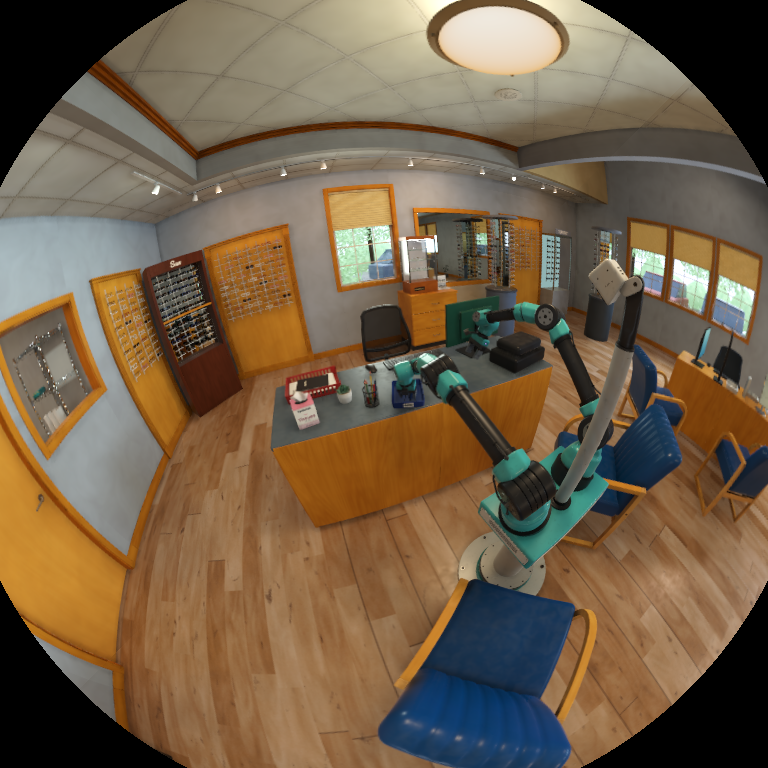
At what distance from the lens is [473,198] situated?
348.0 centimetres

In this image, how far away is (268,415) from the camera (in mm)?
2820

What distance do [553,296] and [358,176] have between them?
4390 millimetres

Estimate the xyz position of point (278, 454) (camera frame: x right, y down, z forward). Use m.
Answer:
(-0.525, 0.351, 1.190)

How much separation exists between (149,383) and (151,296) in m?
1.025

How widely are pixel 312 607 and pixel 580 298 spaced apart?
7449mm

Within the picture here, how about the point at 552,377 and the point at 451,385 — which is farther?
the point at 552,377

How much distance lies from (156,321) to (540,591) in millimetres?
4451

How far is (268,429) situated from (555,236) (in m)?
5.922

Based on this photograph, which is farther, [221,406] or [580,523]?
[221,406]

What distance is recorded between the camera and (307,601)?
3.605 ft

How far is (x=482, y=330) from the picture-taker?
1219 mm

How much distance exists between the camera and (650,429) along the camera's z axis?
0.872 meters

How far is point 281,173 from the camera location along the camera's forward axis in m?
2.137

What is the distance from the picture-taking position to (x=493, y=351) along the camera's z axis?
1603 millimetres

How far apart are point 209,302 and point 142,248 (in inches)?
52.58

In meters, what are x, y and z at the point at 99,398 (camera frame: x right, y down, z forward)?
(-2.492, 0.127, 1.285)

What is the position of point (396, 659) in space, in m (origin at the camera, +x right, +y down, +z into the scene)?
(0.063, 1.393, 0.781)

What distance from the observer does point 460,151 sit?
2.264 meters

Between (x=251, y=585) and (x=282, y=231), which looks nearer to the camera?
(x=251, y=585)

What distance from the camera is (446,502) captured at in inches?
65.26

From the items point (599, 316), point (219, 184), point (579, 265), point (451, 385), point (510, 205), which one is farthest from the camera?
point (579, 265)

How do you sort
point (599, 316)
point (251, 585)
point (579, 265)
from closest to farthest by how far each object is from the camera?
point (251, 585), point (599, 316), point (579, 265)
